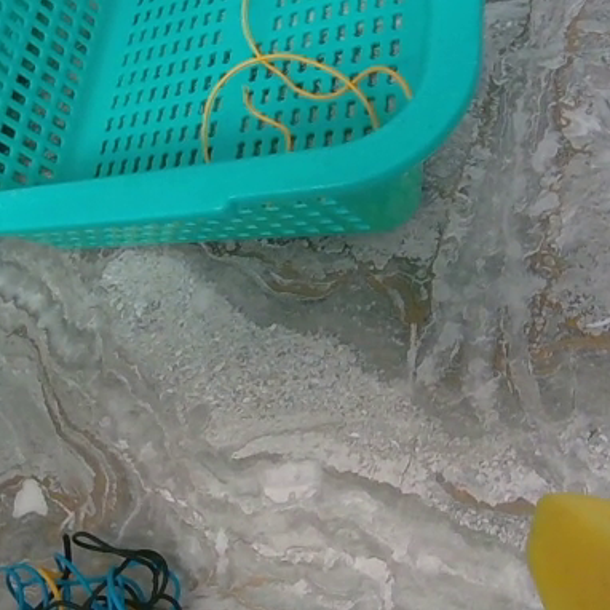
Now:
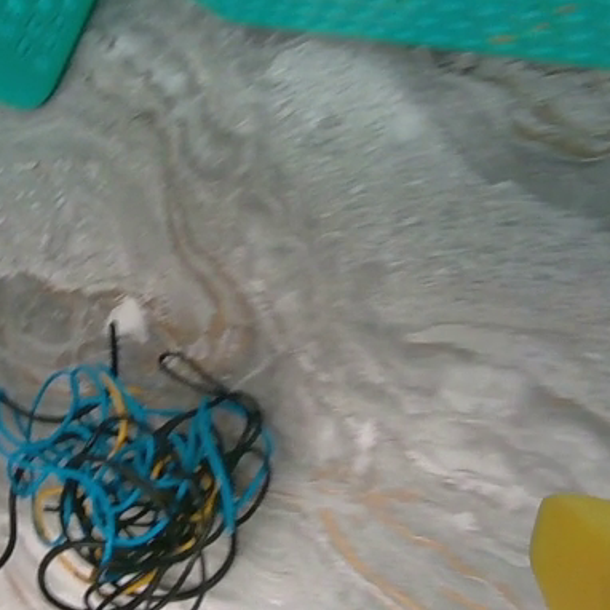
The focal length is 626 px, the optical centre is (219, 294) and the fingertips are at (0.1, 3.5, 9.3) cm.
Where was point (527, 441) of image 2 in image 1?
[328, 511]
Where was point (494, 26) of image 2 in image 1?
[225, 228]
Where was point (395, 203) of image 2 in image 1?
[205, 357]
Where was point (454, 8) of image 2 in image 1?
[192, 225]
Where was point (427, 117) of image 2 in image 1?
[214, 289]
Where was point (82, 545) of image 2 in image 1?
out of view
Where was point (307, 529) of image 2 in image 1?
out of view
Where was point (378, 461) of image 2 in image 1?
[233, 560]
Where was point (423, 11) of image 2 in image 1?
[179, 228]
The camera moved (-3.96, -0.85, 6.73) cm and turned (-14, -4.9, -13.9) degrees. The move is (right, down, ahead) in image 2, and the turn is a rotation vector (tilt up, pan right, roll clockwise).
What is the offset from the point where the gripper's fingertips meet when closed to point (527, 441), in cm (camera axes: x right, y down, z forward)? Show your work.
Match in image 1: (328, 511)
Lens distortion: small
Without the rotation = (328, 511) rotated by (14, 4.9, 13.9) degrees = (341, 378)
Parallax in x = 341 - 527 = -186 px
Pixels from centre = 341 - 219 = 122 px
Depth = (focal length · move right - pixels from centre · move ahead) / parallax = (626 · (-3.96) - 122 · 6.73) / (-186) = (-2478.96 - 821.06) / (-186) = -3300.02 / (-186) = 17.7 cm
Right of the camera = (x - centre x) · depth / focal length = (527 - 219) · 17.7 / 626 = 8.7 cm
Down from the camera = (y - centre y) · depth / focal length = (441 - 294) · 17.7 / 626 = 4.2 cm
From the fingertips = (right, down, depth) - fingertips = (8.7, 4.2, 17.7) - (0.1, 3.5, 9.3) = (8.6, 0.7, 8.4) cm
Between the fingers? no
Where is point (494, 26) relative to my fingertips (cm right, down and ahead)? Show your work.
Match in image 1: (225, 228)
Lens distortion: small
Without the rotation = (225, 228) rotated by (14, 4.9, 13.9) degrees = (316, 77)
Parallax in x = 316 - 494 = -178 px
Pixels from centre = 316 - 219 = 97 px
Depth = (focal length · move right - pixels from centre · move ahead) / parallax = (626 · (-3.96) - 97 · 6.73) / (-178) = (-2478.96 - 652.81) / (-178) = -3131.77 / (-178) = 17.6 cm
Right of the camera = (x - centre x) · depth / focal length = (494 - 219) · 17.6 / 626 = 7.7 cm
Down from the camera = (y - centre y) · depth / focal length = (26 - 294) · 17.6 / 626 = -7.5 cm
From the fingertips = (right, down, depth) - fingertips = (7.7, -7.5, 17.6) - (0.1, 3.5, 9.3) = (7.6, -11.0, 8.3) cm
Between the fingers? no
